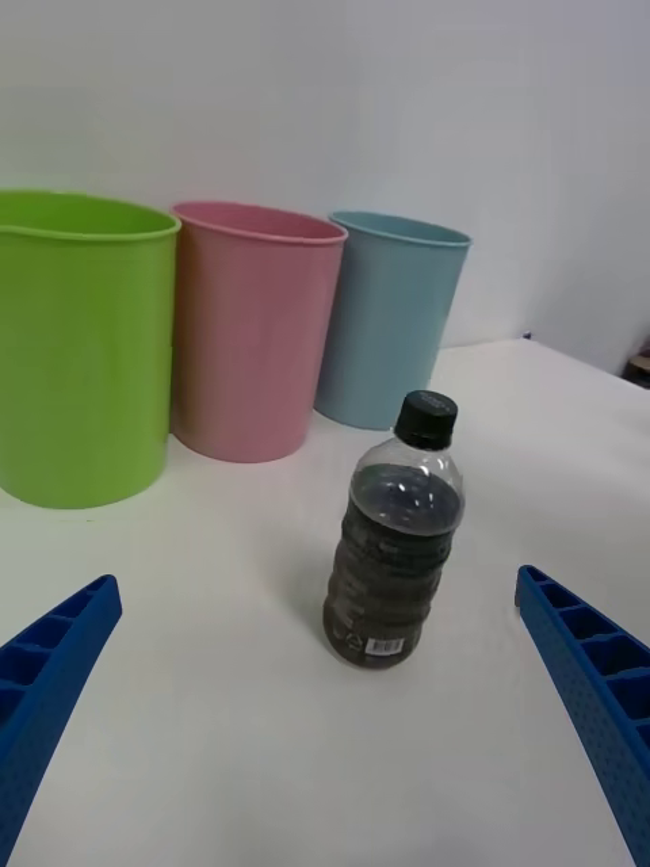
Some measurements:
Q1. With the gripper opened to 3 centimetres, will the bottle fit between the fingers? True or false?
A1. False.

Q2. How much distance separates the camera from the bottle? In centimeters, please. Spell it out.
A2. Thirty centimetres.

